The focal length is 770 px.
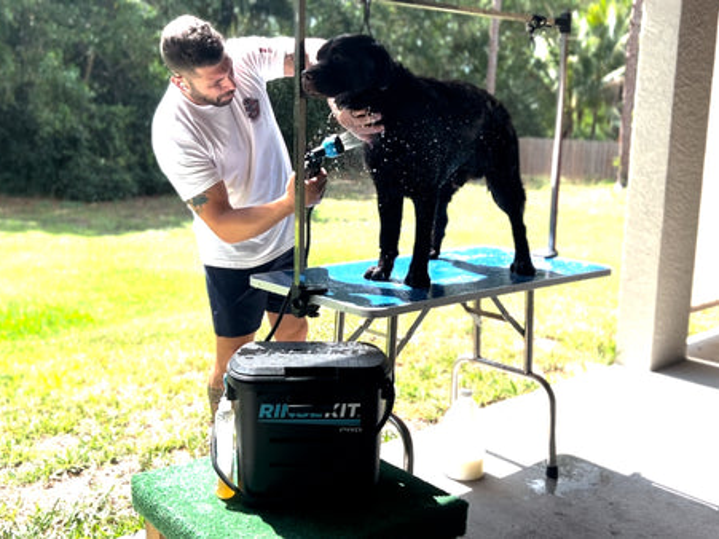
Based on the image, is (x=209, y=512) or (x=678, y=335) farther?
(x=678, y=335)

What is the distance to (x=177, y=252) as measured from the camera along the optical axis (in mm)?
8390

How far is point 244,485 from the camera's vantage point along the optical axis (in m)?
1.66

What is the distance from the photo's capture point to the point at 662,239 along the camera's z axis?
12.1 ft

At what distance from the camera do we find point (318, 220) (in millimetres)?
2175

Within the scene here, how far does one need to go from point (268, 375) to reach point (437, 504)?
1.62 ft

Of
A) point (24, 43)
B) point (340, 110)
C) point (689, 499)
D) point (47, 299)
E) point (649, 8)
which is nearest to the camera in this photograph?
point (340, 110)

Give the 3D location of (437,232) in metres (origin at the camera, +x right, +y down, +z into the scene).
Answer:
(0.25, -0.12, 2.47)

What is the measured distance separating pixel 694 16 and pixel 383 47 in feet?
7.40

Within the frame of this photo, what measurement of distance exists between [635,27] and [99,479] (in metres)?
10.7

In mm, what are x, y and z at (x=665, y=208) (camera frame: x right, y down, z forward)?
(1460, -293, 3652)

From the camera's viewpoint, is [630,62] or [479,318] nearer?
[479,318]

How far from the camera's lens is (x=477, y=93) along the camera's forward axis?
2.23 metres

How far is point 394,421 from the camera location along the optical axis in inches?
80.7

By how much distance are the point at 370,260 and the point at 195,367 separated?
7.00 feet

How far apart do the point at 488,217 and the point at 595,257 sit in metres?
5.43

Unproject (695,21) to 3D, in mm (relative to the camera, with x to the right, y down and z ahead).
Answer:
(1575, -1161, 3584)

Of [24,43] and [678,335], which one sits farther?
[24,43]

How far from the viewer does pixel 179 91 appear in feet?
6.95

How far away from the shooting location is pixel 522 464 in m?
2.79

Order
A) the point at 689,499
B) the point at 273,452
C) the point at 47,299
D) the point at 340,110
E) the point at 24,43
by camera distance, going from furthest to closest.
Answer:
the point at 24,43 → the point at 47,299 → the point at 689,499 → the point at 340,110 → the point at 273,452

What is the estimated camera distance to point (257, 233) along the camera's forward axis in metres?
2.15

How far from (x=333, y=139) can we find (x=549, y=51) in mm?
2317
